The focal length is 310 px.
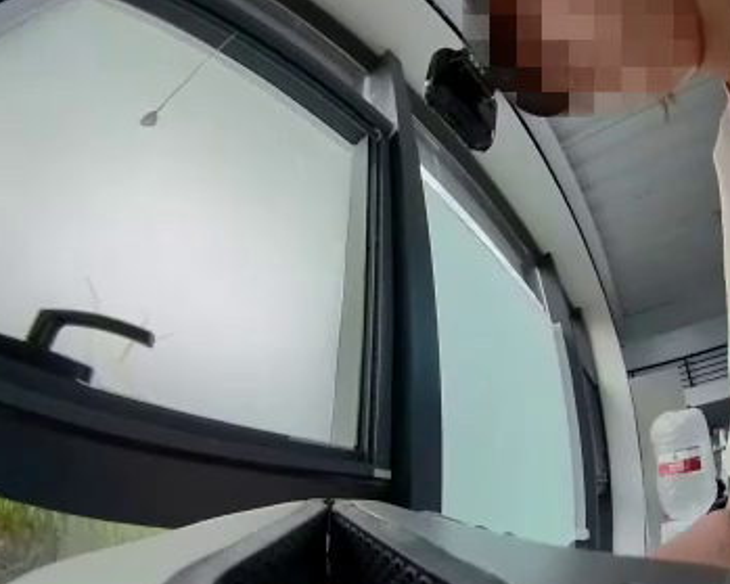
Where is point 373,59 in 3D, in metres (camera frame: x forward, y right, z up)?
(1.276, 0.058, 1.029)

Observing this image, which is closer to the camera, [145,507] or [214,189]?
[145,507]

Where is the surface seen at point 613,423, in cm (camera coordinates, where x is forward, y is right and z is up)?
(207.2, 201.4, -96.4)

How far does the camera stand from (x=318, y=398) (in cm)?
44.3

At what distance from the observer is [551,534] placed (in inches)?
36.73

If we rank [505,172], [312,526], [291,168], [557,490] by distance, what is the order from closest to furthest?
[312,526]
[291,168]
[557,490]
[505,172]

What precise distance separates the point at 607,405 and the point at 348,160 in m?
2.739

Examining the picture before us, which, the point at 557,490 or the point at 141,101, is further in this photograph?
the point at 557,490

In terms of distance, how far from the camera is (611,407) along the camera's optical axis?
2.151 metres

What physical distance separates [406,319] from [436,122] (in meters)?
1.354

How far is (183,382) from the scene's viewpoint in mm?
310

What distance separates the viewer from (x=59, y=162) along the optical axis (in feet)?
0.941

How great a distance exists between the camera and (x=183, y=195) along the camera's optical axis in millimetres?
408

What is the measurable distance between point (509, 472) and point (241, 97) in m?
1.159

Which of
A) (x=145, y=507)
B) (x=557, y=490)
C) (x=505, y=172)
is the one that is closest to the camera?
(x=145, y=507)

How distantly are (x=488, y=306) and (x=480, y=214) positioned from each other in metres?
0.780

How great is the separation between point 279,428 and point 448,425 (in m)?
0.410

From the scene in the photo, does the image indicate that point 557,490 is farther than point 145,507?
Yes

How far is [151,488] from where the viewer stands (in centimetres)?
20.0

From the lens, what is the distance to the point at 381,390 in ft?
1.403

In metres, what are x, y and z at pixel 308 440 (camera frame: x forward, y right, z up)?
(0.344, -0.065, -0.177)

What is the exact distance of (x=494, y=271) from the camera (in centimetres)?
129.2

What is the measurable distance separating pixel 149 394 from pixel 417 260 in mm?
468
